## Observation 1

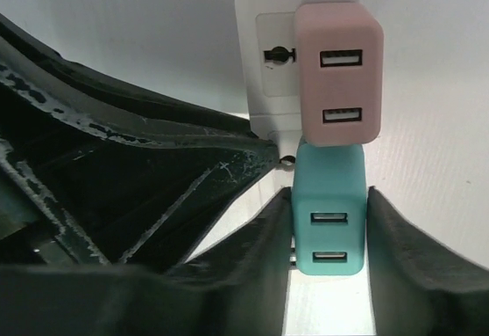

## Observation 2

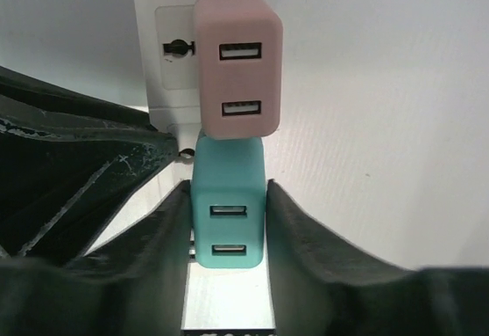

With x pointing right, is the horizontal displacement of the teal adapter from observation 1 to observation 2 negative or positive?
negative
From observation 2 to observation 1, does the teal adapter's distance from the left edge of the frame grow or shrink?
grow
